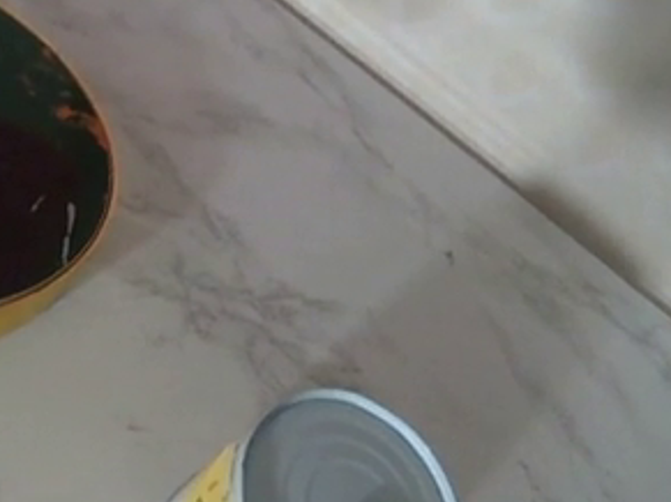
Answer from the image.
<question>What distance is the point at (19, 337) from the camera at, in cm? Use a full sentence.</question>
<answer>The distance from the camera to the point at (19, 337) comes out to 29.3 cm.</answer>
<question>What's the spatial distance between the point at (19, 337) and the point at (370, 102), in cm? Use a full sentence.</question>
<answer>Measured point to point, the point at (19, 337) and the point at (370, 102) are 25.8 cm apart.</answer>
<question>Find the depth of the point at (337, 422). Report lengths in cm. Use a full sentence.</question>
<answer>The range from the camera to the point at (337, 422) is 26.3 cm.</answer>
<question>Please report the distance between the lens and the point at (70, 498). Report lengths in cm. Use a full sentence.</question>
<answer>In camera coordinates, the point at (70, 498) has a depth of 27.1 cm.</answer>
